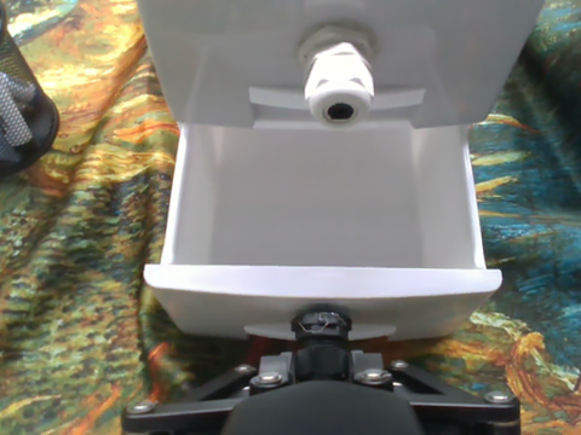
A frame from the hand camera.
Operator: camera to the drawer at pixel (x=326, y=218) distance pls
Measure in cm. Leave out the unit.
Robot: 35.6
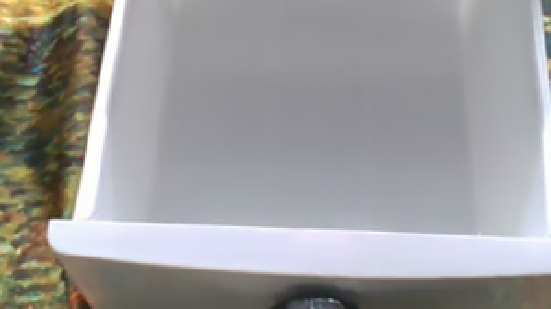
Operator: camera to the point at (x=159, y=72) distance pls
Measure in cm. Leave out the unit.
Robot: 35.5
